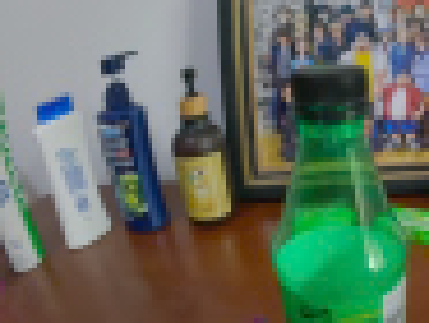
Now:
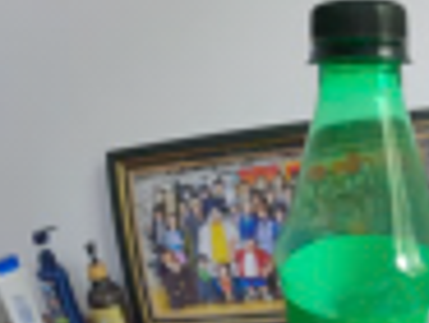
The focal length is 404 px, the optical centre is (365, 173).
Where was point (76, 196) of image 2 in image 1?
[154, 25]
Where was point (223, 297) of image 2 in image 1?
hidden
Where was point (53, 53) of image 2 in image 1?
out of view
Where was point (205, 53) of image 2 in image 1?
out of view
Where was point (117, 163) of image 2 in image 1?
out of view
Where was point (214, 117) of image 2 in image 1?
out of view
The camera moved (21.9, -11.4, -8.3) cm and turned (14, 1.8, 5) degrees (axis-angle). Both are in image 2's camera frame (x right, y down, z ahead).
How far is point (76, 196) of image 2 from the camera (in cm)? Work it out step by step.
Same point in image 1: (154, 25)
Lens distortion: too large to triangulate
Depth ~ 66.6 cm
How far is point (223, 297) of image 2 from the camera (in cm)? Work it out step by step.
Same point in image 1: hidden, so can't triangulate
Depth ~ 64.6 cm
